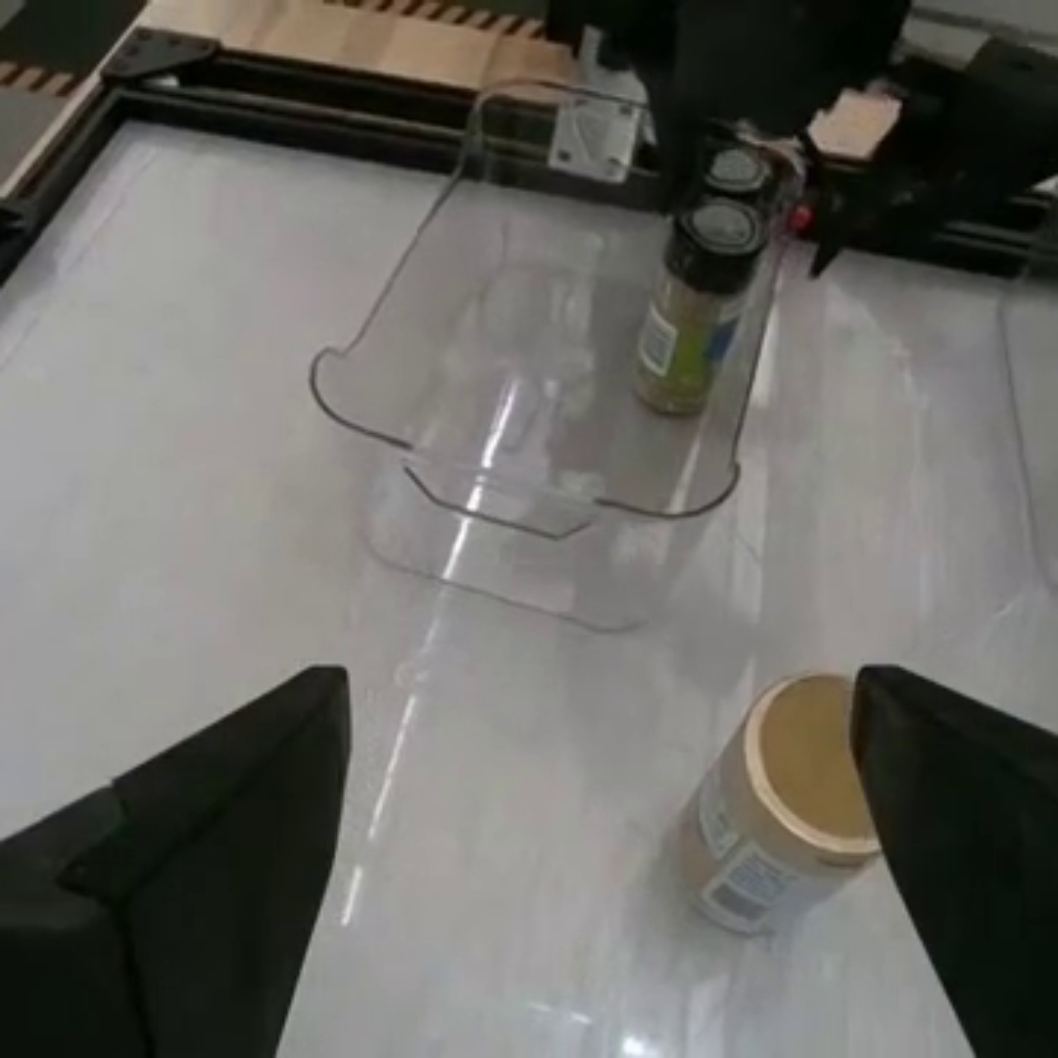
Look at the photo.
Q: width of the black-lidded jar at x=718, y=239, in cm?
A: ~4.1 centimetres.
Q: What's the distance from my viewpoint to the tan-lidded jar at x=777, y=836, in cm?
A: ~28.4 centimetres.
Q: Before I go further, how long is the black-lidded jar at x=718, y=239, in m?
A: ~0.112 metres.
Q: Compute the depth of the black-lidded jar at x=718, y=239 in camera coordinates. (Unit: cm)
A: ~42.9 centimetres.
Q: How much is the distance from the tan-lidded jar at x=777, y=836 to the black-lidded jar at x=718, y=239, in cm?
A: ~26.8 centimetres.
